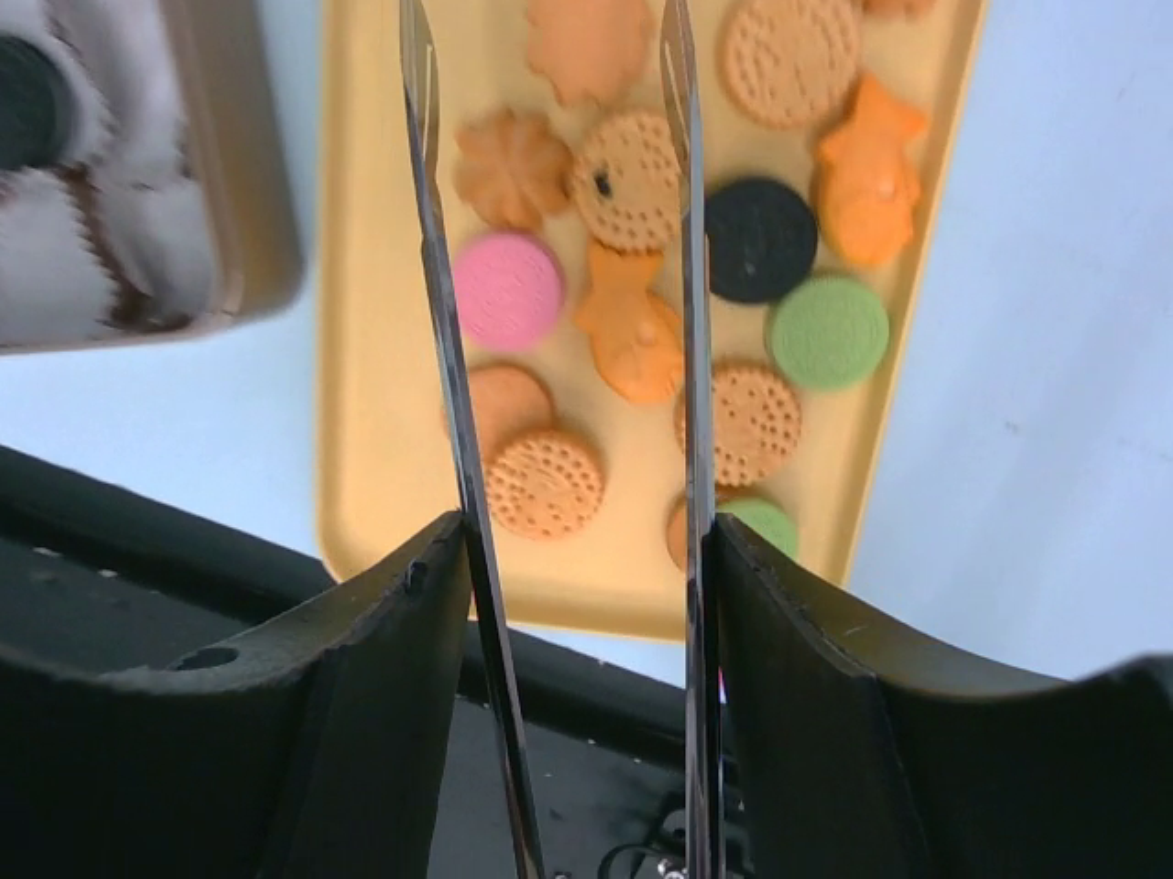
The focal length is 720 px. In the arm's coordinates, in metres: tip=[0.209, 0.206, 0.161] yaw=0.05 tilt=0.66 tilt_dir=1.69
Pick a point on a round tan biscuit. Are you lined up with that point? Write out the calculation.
Round tan biscuit: pixel (627, 178)
Spot straight below the gripper: (611, 405)
Gap right in the picture ≈ 0.006 m
Gap up in the picture ≈ 0.083 m
Picture right, in the arm's axes = (cos(yaw), sin(yaw)) = (cos(0.05), sin(0.05)) = (0.999, 0.050)
Picture up, in the arm's axes = (-sin(yaw), cos(yaw)) = (-0.050, 0.999)
Move = gap right × picture right + gap up × picture up = 0.006 × (0.999, 0.050) + 0.083 × (-0.050, 0.999) = (0.002, 0.083) m
New position = tip + move = (0.209, 0.206) + (0.002, 0.083) = (0.211, 0.289) m
Length of the move = √(0.002² + 0.083²) = 0.083 m
Lined up (within 0.02 m)? 0.083 ≥ 0.02, so no
